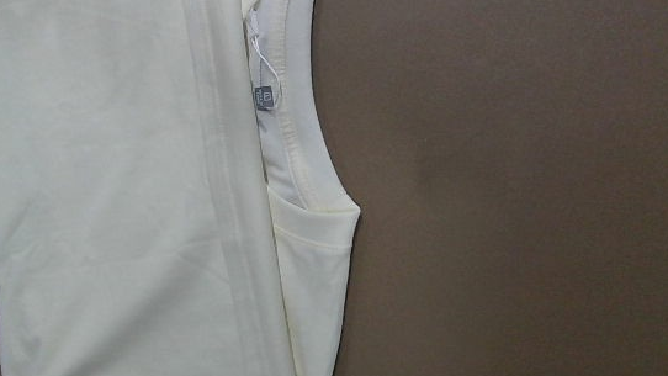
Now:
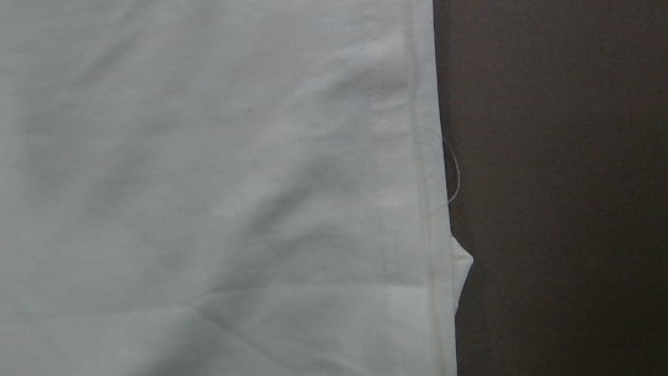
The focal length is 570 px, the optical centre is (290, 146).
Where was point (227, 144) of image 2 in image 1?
[189, 136]
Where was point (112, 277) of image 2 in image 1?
[133, 235]
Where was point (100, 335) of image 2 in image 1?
[130, 274]
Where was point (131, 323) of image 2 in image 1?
[146, 265]
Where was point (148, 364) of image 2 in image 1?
[158, 292]
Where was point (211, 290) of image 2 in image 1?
[190, 239]
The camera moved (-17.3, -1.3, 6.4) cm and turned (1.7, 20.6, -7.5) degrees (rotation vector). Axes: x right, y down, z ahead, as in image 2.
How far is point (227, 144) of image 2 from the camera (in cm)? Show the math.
Match in image 1: (189, 136)
Lens distortion: small
Without the rotation = (189, 136) rotated by (-1.7, -20.6, 7.5) degrees = (-46, 123)
Parallax in x = -46 - 227 = -273 px
Pixels from centre = -46 - 290 = -336 px
Depth = (focal length × move right - pixels from centre × move ahead) / parallax = (570 × (-17.3) - (-336) × 6.4) / (-273) = (-9861 - (-2150.4)) / (-273) = -7710.6 / (-273) = 28.2 cm
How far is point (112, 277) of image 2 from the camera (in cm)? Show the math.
Match in image 1: (133, 235)
Lens distortion: small
Without the rotation = (133, 235) rotated by (-1.7, -20.6, 7.5) degrees = (-140, 231)
Parallax in x = -140 - 112 = -252 px
Pixels from centre = -140 - 290 = -430 px
Depth = (focal length × move right - pixels from centre × move ahead) / parallax = (570 × (-17.3) - (-430) × 6.4) / (-252) = (-9861 - (-2752)) / (-252) = -7109 / (-252) = 28.2 cm
